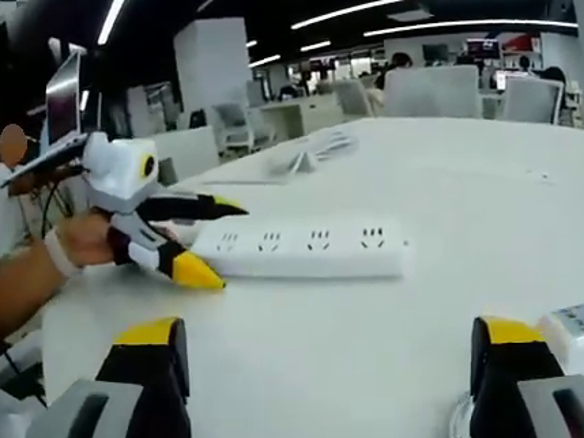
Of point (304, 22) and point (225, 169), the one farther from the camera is point (304, 22).
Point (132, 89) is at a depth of 4565 mm.
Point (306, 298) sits 231 mm from the camera.
